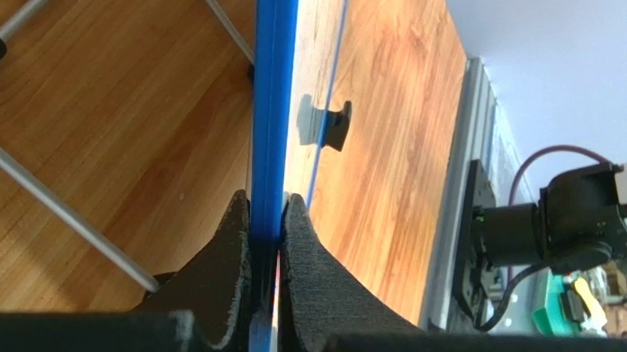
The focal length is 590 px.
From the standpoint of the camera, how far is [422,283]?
1.643 feet

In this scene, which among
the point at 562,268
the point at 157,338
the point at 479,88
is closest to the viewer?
the point at 157,338

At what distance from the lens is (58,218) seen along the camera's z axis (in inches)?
7.92

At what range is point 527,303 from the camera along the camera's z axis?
2.571 ft

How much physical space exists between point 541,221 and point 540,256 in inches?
1.36

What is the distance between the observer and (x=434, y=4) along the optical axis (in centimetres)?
69.1

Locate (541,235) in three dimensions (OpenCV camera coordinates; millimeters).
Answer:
(217, 56, 581)

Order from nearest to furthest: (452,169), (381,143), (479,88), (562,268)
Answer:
1. (381,143)
2. (562,268)
3. (452,169)
4. (479,88)

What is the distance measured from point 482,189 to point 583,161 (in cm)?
31.4

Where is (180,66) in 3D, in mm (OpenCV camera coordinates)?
(-63, -52, 270)

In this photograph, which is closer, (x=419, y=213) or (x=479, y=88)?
(x=419, y=213)

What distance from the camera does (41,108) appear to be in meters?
0.201

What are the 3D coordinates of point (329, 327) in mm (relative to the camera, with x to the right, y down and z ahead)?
(2, 19, 75)

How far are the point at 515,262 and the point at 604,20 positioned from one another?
1.135ft

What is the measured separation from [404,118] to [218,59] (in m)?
0.266

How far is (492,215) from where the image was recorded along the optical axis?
2.031 feet

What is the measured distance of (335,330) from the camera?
7.4 centimetres

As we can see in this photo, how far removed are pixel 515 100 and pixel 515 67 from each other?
2.36 inches

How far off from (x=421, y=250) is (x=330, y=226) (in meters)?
0.159

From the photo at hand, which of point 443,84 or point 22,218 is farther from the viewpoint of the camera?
point 443,84

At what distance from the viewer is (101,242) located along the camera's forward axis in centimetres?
21.4

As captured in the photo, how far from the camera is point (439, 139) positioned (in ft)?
2.007

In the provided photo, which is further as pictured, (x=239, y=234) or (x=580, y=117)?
(x=580, y=117)
